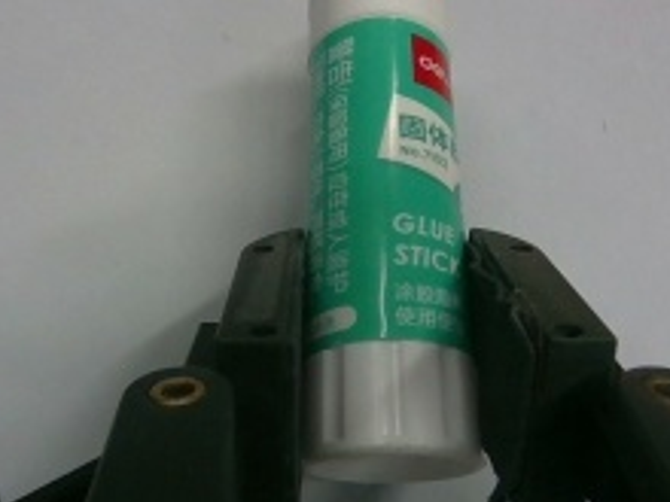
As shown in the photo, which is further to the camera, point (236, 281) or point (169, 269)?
point (169, 269)

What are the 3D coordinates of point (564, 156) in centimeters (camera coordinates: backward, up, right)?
(-15.0, 2.1, 5.2)

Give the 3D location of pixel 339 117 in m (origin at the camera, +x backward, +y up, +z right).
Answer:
(-0.092, 0.018, 0.001)

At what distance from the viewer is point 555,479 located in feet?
0.245

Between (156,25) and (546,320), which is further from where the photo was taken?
(156,25)

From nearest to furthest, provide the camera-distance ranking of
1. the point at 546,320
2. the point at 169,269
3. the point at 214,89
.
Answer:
1. the point at 546,320
2. the point at 169,269
3. the point at 214,89

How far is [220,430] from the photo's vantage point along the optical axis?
63mm

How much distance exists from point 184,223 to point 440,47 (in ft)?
0.208

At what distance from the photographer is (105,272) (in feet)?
0.421

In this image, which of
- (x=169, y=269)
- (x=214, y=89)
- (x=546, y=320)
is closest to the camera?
(x=546, y=320)

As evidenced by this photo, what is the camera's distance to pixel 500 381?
0.078 m

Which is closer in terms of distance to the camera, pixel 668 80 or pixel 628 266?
pixel 628 266

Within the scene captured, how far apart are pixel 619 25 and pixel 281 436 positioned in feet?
0.492

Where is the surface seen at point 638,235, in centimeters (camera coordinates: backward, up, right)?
(-13.9, 0.3, 6.3)

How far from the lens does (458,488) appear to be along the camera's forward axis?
11.1 centimetres

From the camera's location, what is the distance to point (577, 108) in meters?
0.157

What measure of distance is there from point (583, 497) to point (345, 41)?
0.225 feet

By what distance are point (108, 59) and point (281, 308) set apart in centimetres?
10.7

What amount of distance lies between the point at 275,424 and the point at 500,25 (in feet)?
0.436

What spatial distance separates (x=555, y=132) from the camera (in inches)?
6.02

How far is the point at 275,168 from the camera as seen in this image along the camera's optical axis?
0.470ft

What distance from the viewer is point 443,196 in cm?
8.8

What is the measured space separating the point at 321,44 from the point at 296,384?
0.054 m
